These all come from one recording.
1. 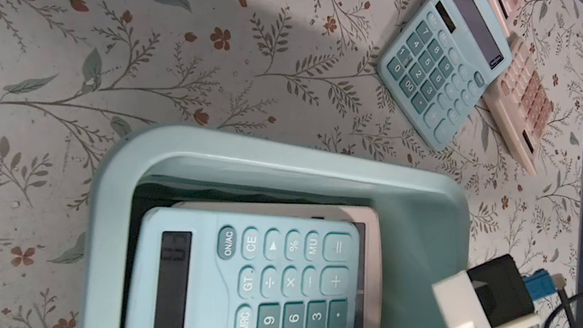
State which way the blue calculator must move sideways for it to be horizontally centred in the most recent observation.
left
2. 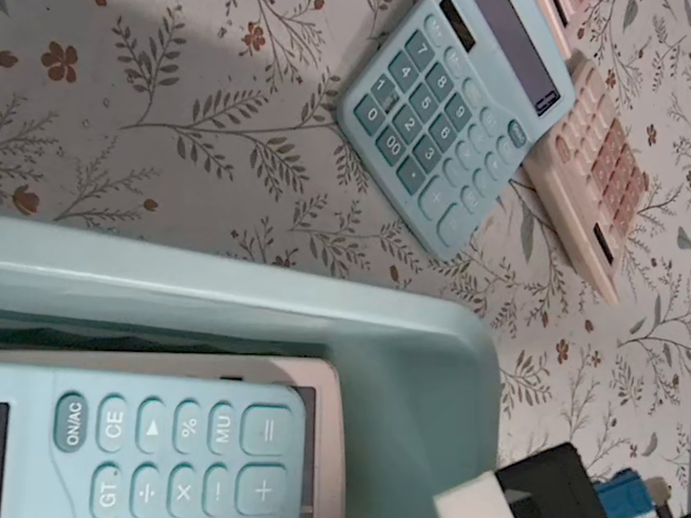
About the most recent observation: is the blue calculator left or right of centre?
right
